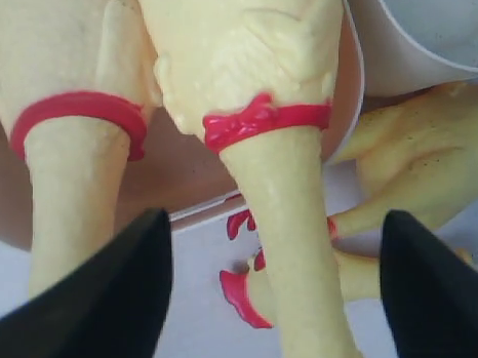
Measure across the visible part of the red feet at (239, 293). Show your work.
Physical size ~ 3.8 cm
Edge pixels: (229, 272), (256, 327)
Apparent size = sqrt((256 - 229)**2 + (327 - 272)**2) = 61 px
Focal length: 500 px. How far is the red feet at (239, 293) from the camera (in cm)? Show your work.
Depth = focal length * physical size / apparent size = 500 * 3.8 / 61 = 31.1 cm
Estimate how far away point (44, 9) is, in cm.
21.7
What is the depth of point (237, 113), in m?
0.183
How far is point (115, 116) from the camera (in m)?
0.201
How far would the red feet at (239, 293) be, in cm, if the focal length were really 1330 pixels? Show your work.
Depth = focal length * physical size / apparent size = 1330 * 3.8 / 61 = 82.9 cm
